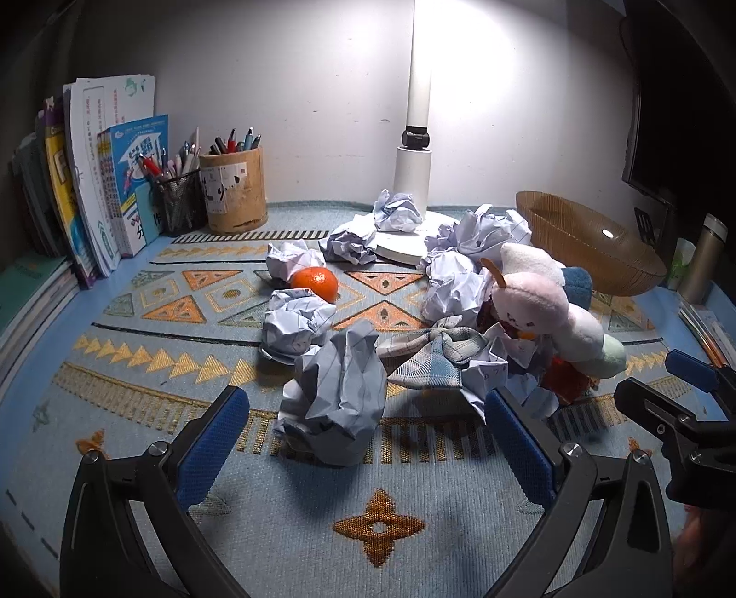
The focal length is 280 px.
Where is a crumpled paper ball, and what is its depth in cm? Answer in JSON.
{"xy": [338, 400], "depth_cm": 10.9}
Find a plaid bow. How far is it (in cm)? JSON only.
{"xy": [433, 359], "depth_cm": 14.5}
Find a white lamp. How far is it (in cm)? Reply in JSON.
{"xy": [414, 175], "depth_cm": 32.8}
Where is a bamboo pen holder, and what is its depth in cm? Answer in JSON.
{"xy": [235, 189], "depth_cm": 33.0}
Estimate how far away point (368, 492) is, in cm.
12.5
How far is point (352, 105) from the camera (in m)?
0.339
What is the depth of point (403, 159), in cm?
32.0
